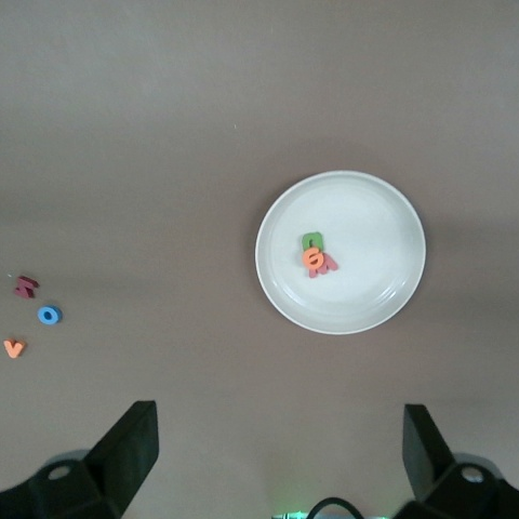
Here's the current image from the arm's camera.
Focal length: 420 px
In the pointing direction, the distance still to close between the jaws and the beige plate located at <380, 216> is 0.339m.
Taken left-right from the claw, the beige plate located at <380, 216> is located 0.094m to the right.
